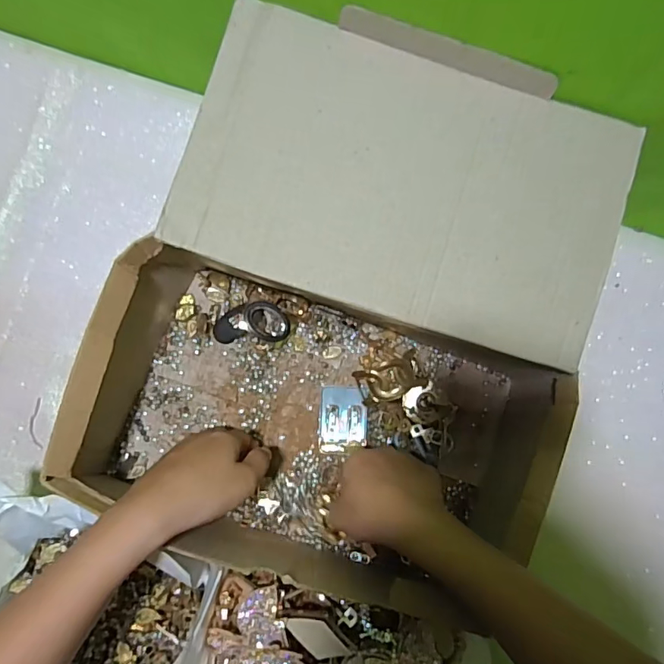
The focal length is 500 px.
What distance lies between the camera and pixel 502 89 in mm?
377

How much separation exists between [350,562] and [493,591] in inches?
5.52

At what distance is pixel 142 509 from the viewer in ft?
0.94

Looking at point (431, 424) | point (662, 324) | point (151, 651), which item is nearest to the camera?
point (151, 651)

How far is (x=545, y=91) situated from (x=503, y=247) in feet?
0.38

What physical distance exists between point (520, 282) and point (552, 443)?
11.9cm

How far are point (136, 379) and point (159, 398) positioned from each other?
27mm

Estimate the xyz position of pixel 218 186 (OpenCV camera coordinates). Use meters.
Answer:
(-0.081, -0.103, 0.368)

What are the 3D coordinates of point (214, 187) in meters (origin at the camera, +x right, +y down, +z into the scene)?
(-0.084, -0.103, 0.367)

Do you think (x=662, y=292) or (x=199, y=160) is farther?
(x=662, y=292)

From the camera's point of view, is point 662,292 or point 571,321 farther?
point 662,292

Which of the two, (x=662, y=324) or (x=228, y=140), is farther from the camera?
(x=662, y=324)

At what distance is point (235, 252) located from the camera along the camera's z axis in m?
0.36

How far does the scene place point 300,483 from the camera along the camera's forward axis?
0.43 m

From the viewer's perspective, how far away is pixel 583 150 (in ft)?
1.22

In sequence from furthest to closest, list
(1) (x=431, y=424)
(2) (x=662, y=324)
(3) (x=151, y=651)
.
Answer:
(2) (x=662, y=324)
(1) (x=431, y=424)
(3) (x=151, y=651)

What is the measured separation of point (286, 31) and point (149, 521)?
1.139 feet

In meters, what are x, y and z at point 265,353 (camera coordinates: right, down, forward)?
(-0.060, 0.020, 0.451)

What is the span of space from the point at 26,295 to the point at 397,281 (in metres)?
0.33

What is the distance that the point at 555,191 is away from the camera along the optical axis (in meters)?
0.37

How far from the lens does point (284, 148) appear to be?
14.79 inches

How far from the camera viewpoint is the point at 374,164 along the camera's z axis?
0.37 meters

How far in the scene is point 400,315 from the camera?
361 mm
